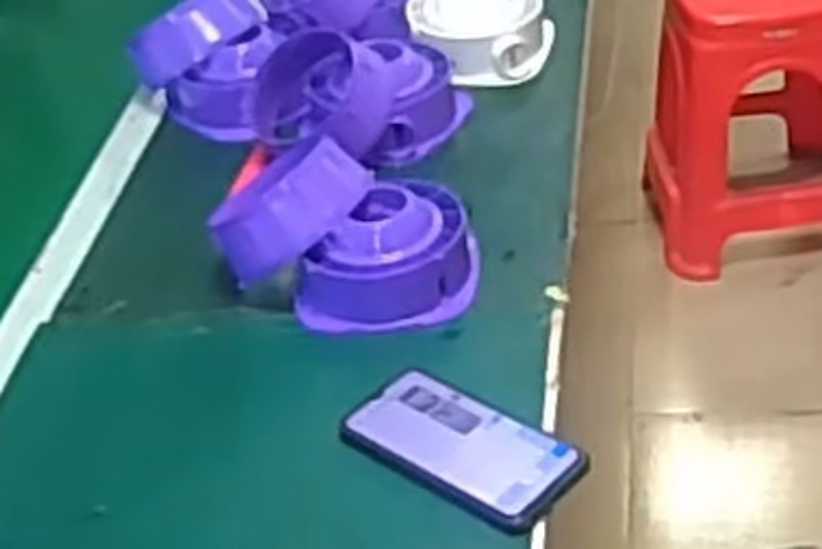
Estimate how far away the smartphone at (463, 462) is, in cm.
94.0
